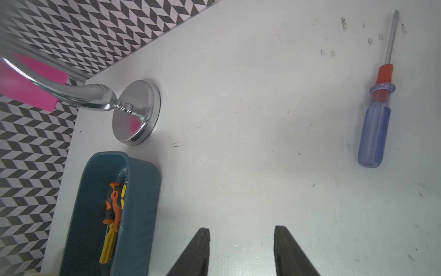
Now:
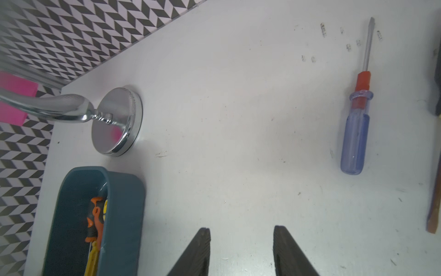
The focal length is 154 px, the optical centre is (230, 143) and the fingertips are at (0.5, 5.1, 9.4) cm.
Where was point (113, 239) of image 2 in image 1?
[130, 221]
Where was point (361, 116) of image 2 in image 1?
[382, 109]
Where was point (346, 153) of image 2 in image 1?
[364, 145]
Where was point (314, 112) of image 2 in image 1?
[332, 105]
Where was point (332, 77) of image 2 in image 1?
[351, 71]
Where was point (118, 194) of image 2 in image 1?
[136, 180]
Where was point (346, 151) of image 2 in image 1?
[365, 143]
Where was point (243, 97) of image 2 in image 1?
[259, 91]
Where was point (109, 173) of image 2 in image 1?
[130, 158]
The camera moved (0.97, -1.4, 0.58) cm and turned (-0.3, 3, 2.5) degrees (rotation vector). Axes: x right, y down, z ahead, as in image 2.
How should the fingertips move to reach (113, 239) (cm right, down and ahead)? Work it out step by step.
Match in image 1: (130, 221)
Lens distortion: small, but non-square pixels can throw off triangulation
Depth: about 22.6 cm
Right of the camera: about -17.4 cm
Down from the camera: about 13.1 cm
From the fingertips = (right, down, depth) - fingertips = (-17.4, 13.1, 22.6) - (0.5, 5.1, 9.4) = (-17.9, 8.0, 13.2) cm
If I closed now, would that point be between the fingertips? no
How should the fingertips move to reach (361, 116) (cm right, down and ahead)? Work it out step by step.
Match in image 1: (382, 109)
Lens distortion: small
With the camera's turn undone = (382, 109) rotated by (0.3, -3, -2.5) degrees = (365, 104)
Parallax in y = 104 - 116 = -12 px
Pixels from centre = 104 - 143 = -39 px
Depth = (focal length * move down - pixels from centre * move ahead) / parallax = (154 * (-1.4) - (-39) * 0.58) / (-12) = (-215.6 - (-22.62)) / (-12) = -192.98 / (-12) = 16.1 cm
Right of the camera: about 13.6 cm
Down from the camera: about -2.7 cm
From the fingertips = (right, down, depth) - fingertips = (13.6, -2.7, 16.1) - (0.5, 5.1, 9.4) = (13.1, -7.8, 6.7) cm
If I closed now, would that point be between the fingertips? no
